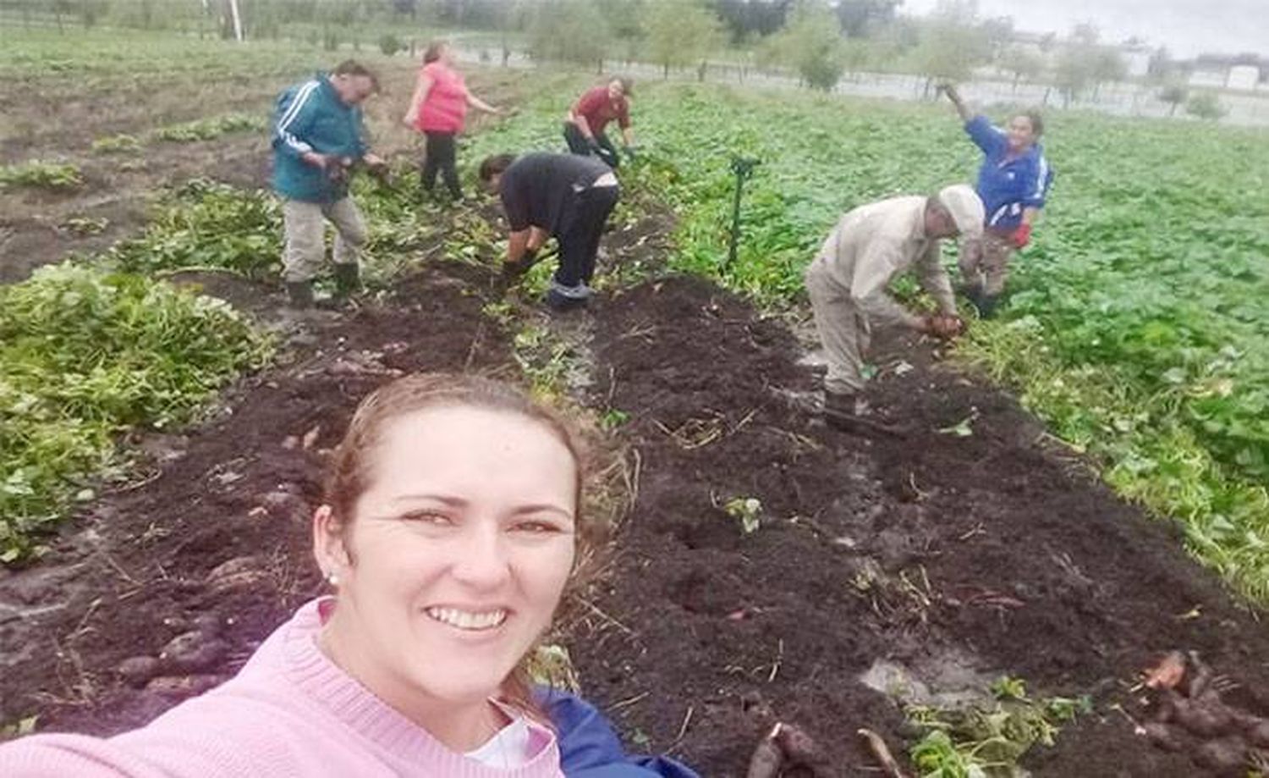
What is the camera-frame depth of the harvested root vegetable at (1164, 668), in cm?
319.9
